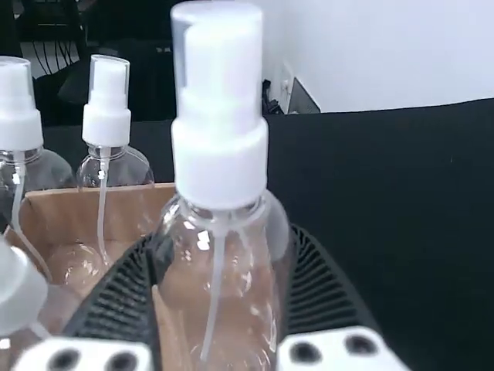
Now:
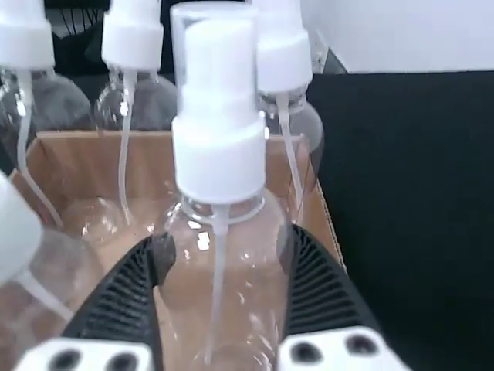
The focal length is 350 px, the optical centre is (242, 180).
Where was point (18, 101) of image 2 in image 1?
[14, 174]
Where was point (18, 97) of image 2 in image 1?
[14, 170]
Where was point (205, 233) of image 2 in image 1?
moved
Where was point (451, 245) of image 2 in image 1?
[384, 267]
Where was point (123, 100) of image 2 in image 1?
[101, 169]
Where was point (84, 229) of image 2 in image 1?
[67, 273]
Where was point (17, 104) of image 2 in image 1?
[13, 176]
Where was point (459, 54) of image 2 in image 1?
[407, 88]
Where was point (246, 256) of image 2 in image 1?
moved
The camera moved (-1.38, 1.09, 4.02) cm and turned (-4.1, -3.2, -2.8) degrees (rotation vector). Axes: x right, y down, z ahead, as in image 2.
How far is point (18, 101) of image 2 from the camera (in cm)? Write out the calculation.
Same point in image 1: (14, 174)
Lens distortion: small
Corrected for the turn = (14, 174) rotated by (4.1, 3.2, 2.8) degrees = (41, 139)
Parallax in y = 139 − 101 = 38 px
Pixels from centre = 139 − 180 = -41 px
Depth = (focal length × move down − pixels from centre × move ahead) / parallax = (350 × 1.09 − (-41) × 4.02) / 38 = (381.5 − (-164.82)) / 38 = 546.32 / 38 = 14.4 cm
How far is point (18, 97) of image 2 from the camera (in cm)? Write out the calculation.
Same point in image 1: (14, 170)
Lens distortion: small
Corrected for the turn = (14, 170) rotated by (4.1, 3.2, 2.8) degrees = (41, 135)
Parallax in y = 135 − 97 = 38 px
Pixels from centre = 135 − 180 = -45 px
Depth = (focal length × move down − pixels from centre × move ahead) / parallax = (350 × 1.09 − (-45) × 4.02) / 38 = (381.5 − (-180.9)) / 38 = 562.4 / 38 = 14.8 cm
